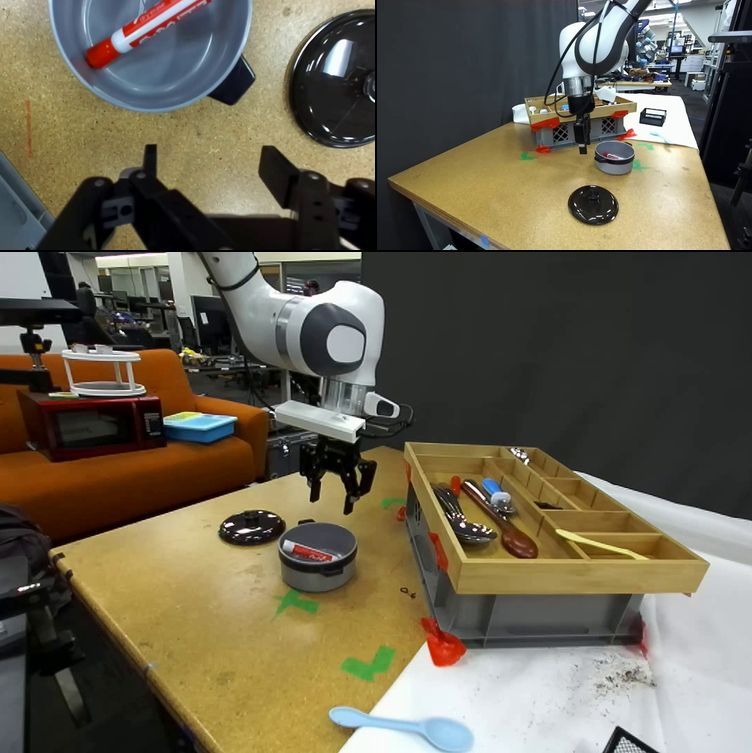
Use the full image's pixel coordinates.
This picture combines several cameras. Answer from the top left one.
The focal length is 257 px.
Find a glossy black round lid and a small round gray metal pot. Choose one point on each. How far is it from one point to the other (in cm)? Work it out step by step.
Glossy black round lid: pixel (332, 94), depth: about 22.0 cm
Small round gray metal pot: pixel (164, 72), depth: about 22.0 cm
Difference in the image plane: about 14.6 cm
Depth difference = 22.0 - 22.0 = 0.0 cm
Total distance = sqrt(difference in the image plane^2 + depth difference^2) = sqrt(14.6^2 + 0.0^2) = 14.6 cm
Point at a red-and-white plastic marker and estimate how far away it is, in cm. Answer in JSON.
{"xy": [148, 30], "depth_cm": 18.0}
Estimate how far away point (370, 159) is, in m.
0.255
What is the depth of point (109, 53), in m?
0.194
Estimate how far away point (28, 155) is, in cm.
23.9
